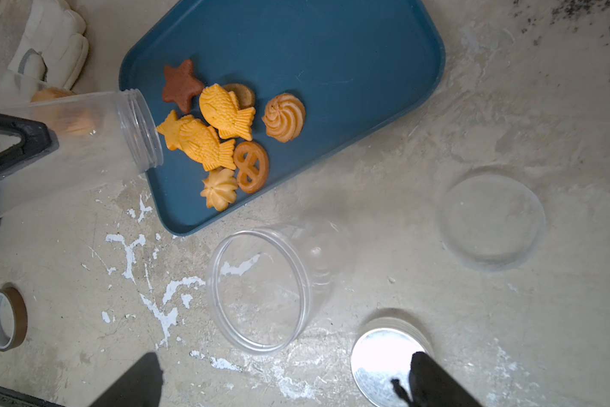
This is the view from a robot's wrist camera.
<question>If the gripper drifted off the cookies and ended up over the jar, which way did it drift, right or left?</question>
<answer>left</answer>
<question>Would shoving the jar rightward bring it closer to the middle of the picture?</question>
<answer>yes</answer>
